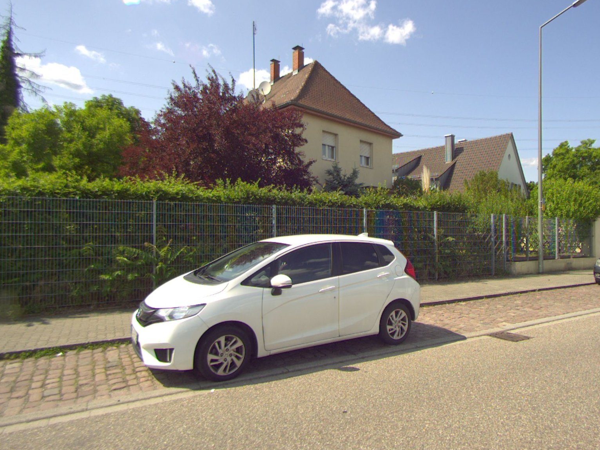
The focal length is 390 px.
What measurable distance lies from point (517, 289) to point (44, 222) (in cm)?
1041

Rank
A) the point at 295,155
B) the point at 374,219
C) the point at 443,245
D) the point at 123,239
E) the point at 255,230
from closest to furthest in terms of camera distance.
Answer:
the point at 123,239 → the point at 255,230 → the point at 374,219 → the point at 443,245 → the point at 295,155

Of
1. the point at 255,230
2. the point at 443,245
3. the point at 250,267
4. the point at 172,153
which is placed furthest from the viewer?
the point at 172,153

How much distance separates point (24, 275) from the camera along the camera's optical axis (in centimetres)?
709

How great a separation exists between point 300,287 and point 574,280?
1001cm

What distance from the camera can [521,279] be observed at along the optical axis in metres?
10.7

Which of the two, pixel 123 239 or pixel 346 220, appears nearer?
pixel 123 239

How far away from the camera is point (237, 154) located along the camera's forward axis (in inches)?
515

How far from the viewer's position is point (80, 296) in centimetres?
729

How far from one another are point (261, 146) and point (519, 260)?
9.76 metres

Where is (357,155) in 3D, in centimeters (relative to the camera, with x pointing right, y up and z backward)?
(329, 379, -2190)

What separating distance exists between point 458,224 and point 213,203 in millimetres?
8689

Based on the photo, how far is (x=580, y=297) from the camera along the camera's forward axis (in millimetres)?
8513

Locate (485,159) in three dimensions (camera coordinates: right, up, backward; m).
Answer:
(15.74, 5.34, -31.85)

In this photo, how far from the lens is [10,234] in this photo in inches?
285

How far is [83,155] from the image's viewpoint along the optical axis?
19.5 meters

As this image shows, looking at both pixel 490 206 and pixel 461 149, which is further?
pixel 461 149

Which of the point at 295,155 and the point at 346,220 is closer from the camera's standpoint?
the point at 346,220

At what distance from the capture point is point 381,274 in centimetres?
545

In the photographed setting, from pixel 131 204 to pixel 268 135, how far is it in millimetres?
6339

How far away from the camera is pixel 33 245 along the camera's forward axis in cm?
732

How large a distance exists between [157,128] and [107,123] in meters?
9.76

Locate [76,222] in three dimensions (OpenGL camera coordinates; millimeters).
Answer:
(-4483, 43, -8066)
